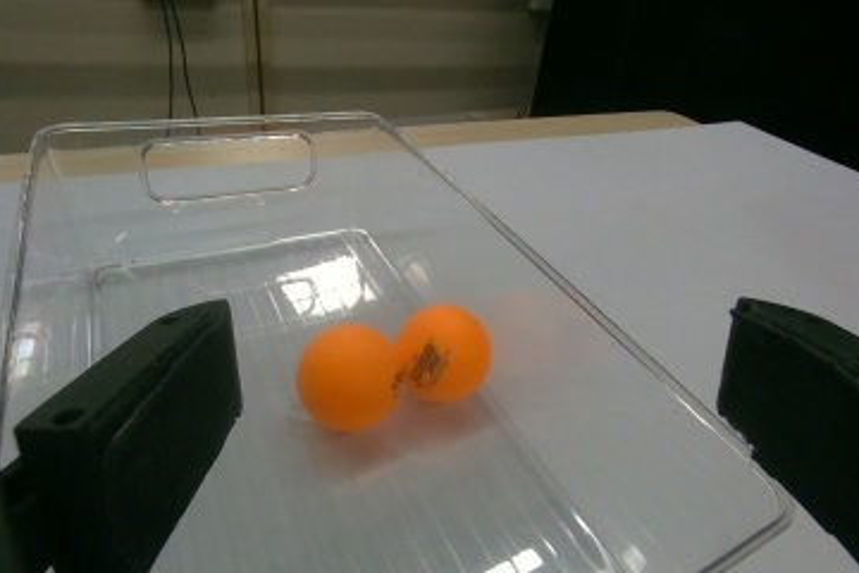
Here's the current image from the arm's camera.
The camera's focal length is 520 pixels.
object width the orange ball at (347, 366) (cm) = 4
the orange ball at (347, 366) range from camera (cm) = 19
